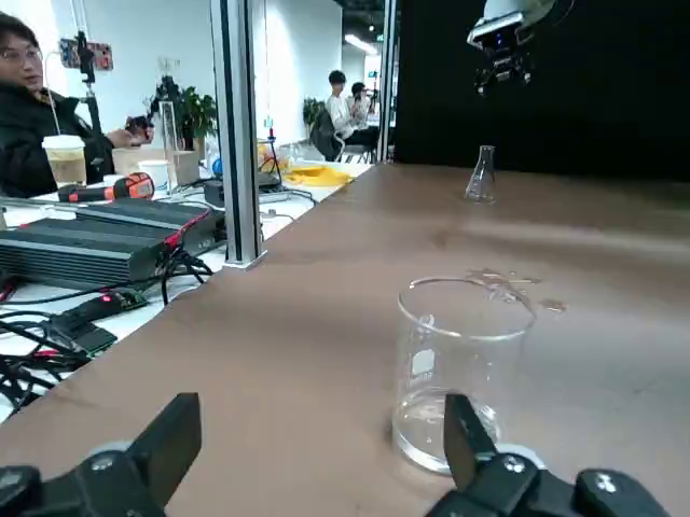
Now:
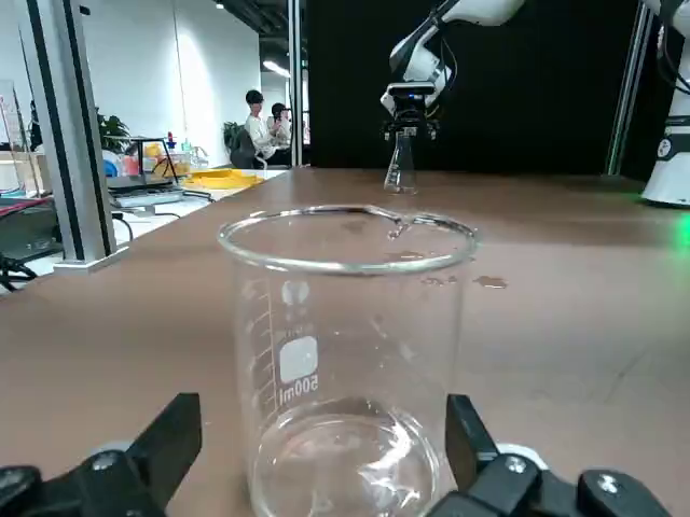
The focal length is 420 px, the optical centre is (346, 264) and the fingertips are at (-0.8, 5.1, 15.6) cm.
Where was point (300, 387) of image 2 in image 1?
[422, 377]
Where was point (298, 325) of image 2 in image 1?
[425, 342]
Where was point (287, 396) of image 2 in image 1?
[414, 382]
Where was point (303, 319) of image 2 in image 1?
[428, 339]
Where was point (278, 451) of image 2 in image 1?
[407, 412]
